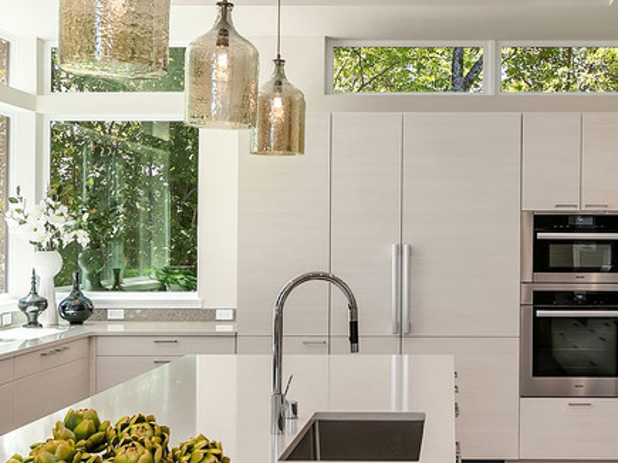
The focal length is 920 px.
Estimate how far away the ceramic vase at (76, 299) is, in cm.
551.8
